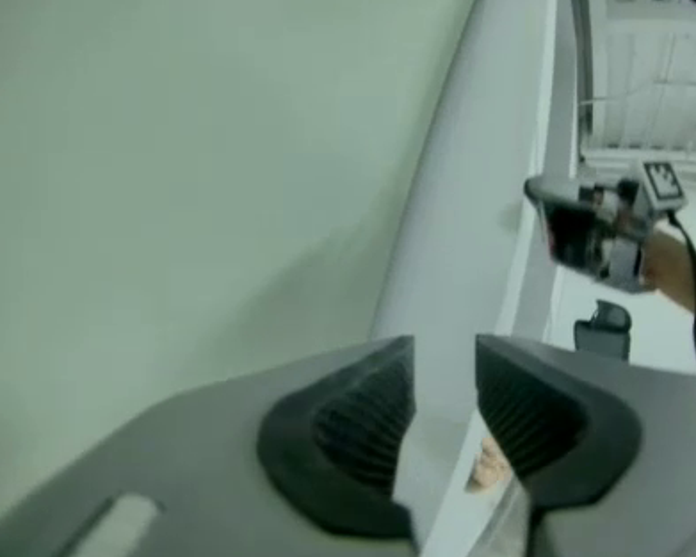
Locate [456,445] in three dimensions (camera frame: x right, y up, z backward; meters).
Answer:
(0.114, -0.208, -0.295)

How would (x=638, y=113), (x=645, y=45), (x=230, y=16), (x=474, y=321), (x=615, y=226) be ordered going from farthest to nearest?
1. (x=638, y=113)
2. (x=645, y=45)
3. (x=474, y=321)
4. (x=615, y=226)
5. (x=230, y=16)

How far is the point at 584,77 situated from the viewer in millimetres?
941

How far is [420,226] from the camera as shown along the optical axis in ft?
1.21

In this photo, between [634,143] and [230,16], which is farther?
[634,143]

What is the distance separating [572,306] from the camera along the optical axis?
1.76 meters

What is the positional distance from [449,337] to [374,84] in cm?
31.2

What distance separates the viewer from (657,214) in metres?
0.15

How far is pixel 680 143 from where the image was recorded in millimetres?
921

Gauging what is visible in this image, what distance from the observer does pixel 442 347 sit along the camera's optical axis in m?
0.32

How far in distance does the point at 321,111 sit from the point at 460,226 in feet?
0.73

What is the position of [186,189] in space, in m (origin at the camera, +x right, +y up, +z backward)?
(-0.111, 0.052, -0.172)

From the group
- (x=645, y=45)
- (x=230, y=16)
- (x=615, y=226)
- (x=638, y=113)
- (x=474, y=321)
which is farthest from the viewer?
(x=638, y=113)

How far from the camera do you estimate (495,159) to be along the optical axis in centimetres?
29.7

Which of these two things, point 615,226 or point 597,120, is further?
point 597,120

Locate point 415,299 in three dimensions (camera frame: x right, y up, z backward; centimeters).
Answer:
(8.8, -3.1, -35.8)

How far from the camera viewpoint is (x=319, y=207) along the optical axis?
0.26 meters

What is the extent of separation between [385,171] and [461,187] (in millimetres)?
113

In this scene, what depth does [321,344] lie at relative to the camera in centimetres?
32.2

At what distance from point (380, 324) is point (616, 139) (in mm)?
2813

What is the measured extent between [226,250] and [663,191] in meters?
0.41

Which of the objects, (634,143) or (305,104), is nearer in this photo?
(305,104)

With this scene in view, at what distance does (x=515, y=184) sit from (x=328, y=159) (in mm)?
234
